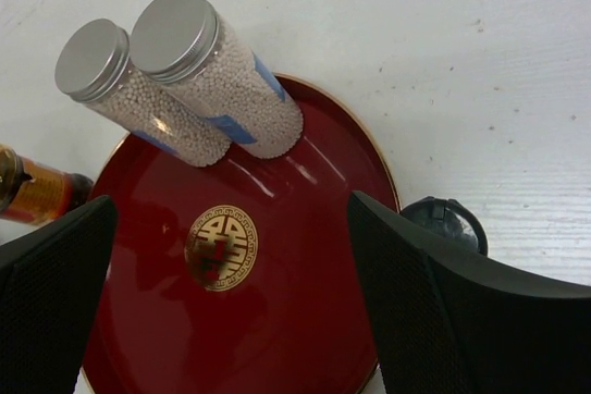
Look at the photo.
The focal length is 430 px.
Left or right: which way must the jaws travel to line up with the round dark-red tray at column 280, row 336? Right.
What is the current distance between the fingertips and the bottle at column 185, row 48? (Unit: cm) 12 centimetres.
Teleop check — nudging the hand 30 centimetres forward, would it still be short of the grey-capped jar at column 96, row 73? Nope.
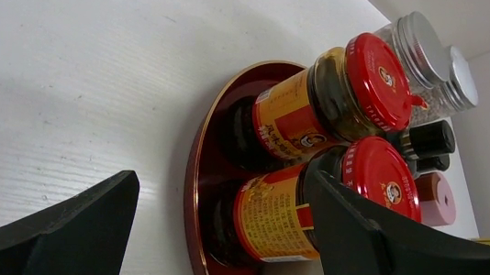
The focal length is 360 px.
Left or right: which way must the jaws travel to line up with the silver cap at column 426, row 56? Right.
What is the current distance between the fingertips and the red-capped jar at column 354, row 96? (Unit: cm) 10 centimetres.
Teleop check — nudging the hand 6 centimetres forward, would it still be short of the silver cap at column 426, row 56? Yep.
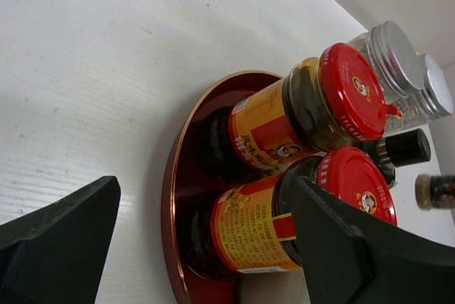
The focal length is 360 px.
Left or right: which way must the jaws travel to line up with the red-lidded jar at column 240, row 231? Right.
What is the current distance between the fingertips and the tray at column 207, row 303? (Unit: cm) 15 centimetres.
